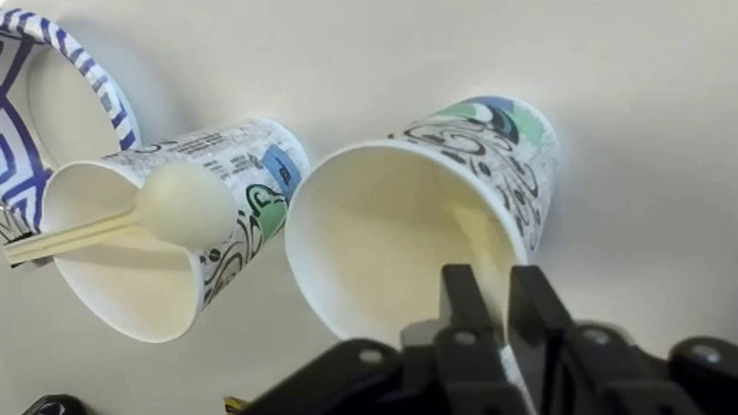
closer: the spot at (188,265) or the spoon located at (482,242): the spoon located at (482,242)
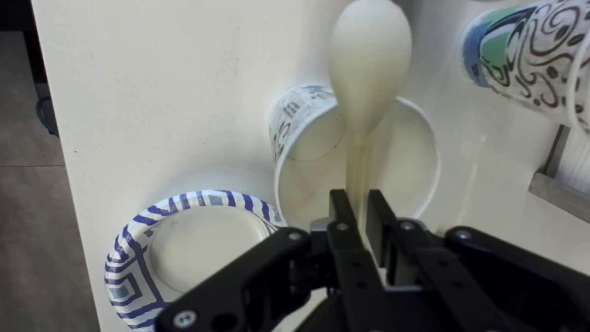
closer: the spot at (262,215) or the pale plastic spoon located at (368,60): the pale plastic spoon located at (368,60)
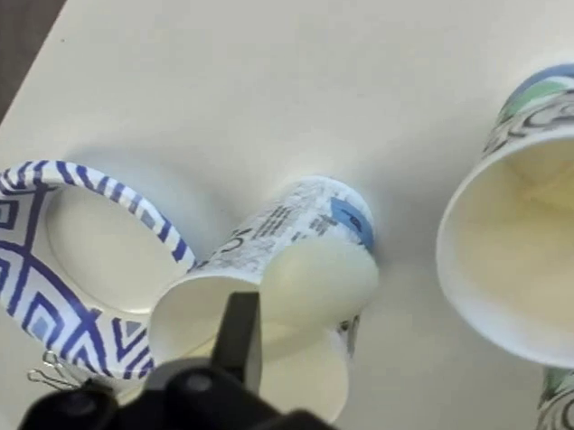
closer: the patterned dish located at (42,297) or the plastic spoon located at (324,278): the plastic spoon
